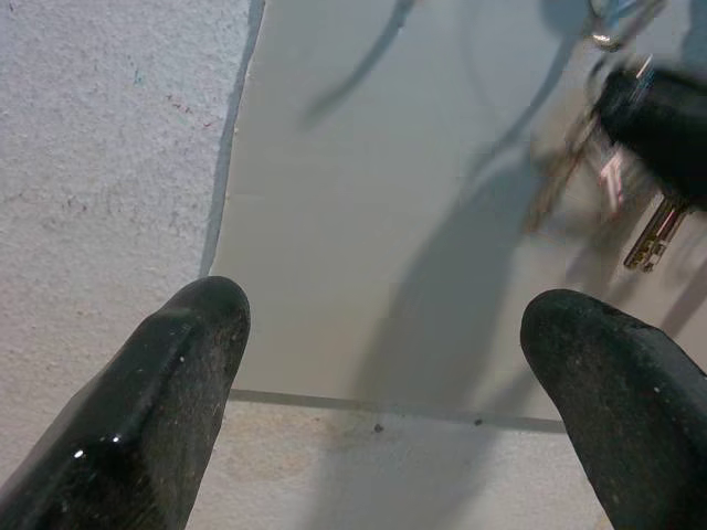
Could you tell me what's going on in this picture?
Two dark gripper fingers are spread over a plain pale panel on a rough whitish surface, with a partly blurred bunch of keys and a black object at the upper right.
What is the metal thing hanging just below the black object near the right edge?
A key
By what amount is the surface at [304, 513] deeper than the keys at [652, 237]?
0.042 metres
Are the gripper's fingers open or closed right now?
Open, spread apart
